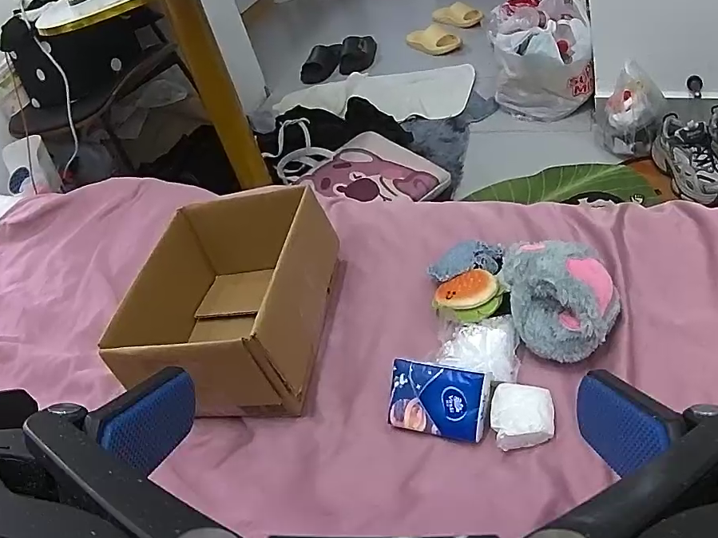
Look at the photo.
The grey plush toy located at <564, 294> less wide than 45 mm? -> no
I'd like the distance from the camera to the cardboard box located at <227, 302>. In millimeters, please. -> 584
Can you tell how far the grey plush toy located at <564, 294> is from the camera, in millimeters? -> 404
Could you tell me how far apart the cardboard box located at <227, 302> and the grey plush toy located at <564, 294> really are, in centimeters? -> 33.7
